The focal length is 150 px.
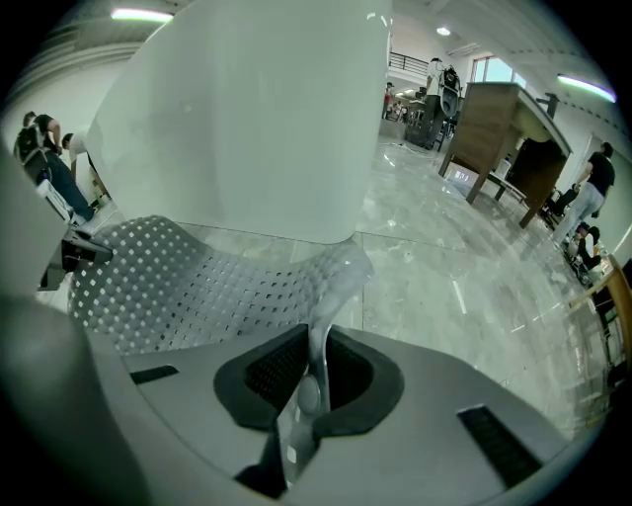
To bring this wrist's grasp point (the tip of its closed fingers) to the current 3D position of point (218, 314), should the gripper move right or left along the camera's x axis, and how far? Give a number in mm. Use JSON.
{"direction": "left", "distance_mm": 179}

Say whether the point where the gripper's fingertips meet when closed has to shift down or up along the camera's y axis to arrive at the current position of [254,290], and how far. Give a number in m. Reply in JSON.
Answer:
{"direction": "down", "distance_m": 0.032}

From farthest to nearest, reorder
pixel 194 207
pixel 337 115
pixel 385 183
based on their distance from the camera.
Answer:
pixel 385 183, pixel 194 207, pixel 337 115

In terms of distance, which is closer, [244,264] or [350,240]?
[244,264]

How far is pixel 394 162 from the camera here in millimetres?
944

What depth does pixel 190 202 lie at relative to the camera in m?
0.370

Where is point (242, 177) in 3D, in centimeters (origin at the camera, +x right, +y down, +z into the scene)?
(-15.7, -15.8, 29.2)

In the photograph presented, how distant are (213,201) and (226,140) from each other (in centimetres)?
17.7

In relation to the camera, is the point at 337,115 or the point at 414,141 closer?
the point at 337,115

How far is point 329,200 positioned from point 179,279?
1.324 feet

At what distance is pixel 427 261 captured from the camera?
1.130ft

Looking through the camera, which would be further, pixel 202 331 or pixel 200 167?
pixel 200 167

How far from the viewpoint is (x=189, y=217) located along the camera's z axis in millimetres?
424

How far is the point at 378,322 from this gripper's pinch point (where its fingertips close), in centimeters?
20.9

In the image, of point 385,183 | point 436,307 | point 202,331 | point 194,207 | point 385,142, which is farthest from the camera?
point 385,142

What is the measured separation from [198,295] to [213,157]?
307mm

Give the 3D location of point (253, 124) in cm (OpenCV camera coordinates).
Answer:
(-10.8, -22.3, 20.8)

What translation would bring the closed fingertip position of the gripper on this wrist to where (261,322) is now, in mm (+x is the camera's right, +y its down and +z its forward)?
(-84, 74, 127)

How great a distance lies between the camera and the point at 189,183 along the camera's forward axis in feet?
1.050

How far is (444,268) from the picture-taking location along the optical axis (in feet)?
1.076

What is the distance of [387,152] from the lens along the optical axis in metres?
1.162

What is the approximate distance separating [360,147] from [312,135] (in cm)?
8.5

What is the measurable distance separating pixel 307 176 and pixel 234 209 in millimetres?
218

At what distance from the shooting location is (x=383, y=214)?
47.4cm

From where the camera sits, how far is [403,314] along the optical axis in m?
0.257

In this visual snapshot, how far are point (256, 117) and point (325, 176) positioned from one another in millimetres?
167

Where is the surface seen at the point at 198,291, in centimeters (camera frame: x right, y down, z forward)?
(-25.7, 9.4, 27.9)
